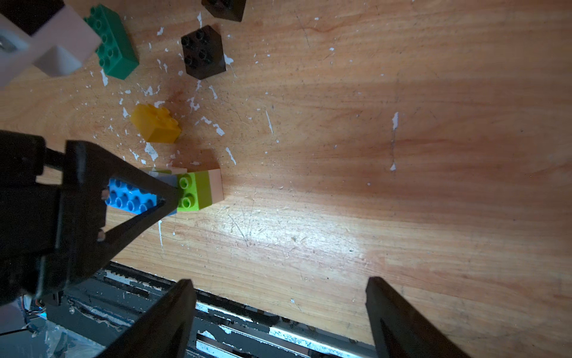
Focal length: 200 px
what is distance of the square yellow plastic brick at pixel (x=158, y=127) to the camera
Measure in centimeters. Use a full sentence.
The square yellow plastic brick at pixel (x=158, y=127) has a depth from the camera of 19.3 centimeters.

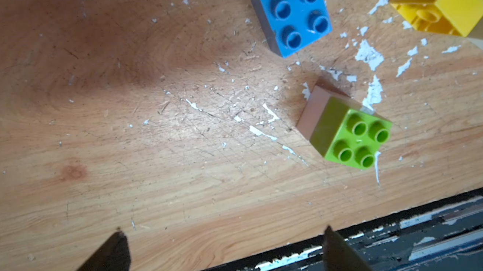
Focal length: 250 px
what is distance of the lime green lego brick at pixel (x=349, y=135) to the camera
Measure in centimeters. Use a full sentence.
The lime green lego brick at pixel (x=349, y=135) has a depth from the camera of 14.2 centimeters.

